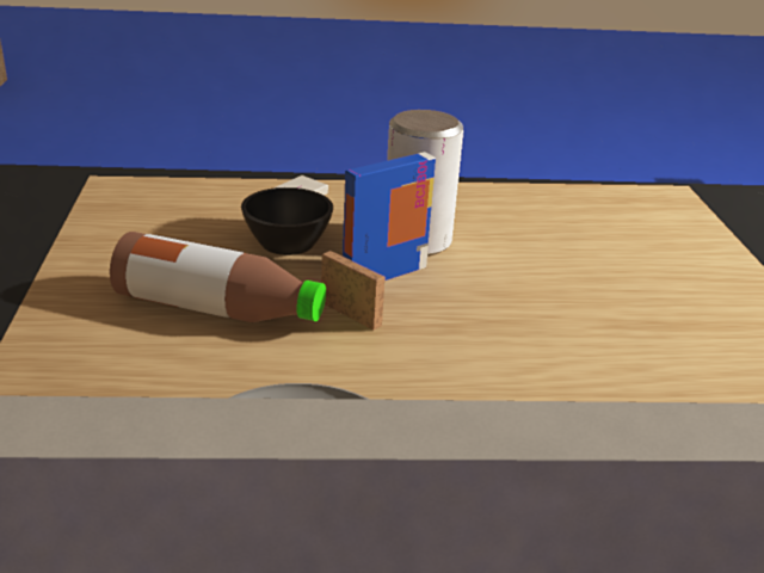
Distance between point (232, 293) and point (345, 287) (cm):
9.2
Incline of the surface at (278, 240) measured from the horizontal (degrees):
64
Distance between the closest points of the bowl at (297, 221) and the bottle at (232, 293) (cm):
6.2
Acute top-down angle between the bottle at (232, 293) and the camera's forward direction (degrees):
75
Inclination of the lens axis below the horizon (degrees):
30
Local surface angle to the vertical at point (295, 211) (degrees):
27
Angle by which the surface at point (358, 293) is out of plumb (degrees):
0
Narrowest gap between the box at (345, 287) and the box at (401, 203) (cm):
2.1
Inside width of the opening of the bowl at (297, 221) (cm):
7.7
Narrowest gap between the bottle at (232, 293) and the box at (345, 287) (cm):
1.7
